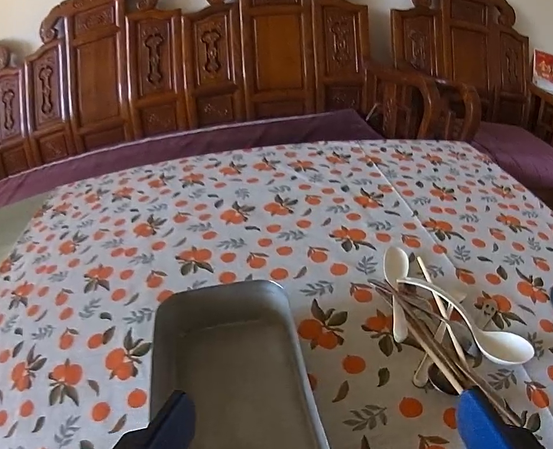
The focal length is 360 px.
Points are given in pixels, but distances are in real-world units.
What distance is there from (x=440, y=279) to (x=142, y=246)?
1.317 ft

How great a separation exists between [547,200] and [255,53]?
3.757 feet

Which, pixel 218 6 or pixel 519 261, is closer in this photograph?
pixel 519 261

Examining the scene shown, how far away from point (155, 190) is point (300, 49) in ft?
3.05

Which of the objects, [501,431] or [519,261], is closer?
[501,431]

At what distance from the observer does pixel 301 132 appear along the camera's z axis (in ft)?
3.90

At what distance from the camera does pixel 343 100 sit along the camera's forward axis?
53.48 inches

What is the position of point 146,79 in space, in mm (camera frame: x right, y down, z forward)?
(-508, -573, 1272)

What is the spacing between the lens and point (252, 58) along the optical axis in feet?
4.21

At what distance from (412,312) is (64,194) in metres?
0.72

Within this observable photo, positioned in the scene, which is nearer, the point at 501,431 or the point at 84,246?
the point at 501,431

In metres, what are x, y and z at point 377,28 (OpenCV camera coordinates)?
(0.373, -0.832, 1.306)

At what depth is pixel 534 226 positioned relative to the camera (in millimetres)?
490

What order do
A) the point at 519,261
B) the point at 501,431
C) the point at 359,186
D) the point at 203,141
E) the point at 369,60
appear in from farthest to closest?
the point at 369,60, the point at 203,141, the point at 359,186, the point at 519,261, the point at 501,431

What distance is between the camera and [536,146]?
1117 millimetres

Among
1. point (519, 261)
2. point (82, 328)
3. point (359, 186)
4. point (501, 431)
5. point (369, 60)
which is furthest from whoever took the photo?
point (369, 60)

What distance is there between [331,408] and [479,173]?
595 mm

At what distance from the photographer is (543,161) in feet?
3.18

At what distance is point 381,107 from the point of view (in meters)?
1.19

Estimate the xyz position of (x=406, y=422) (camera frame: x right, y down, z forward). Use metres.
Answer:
(0.105, 0.161, 0.252)

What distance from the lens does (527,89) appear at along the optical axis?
52.04 inches

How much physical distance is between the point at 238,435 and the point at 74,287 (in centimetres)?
31.5

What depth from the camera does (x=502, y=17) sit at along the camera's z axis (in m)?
1.23
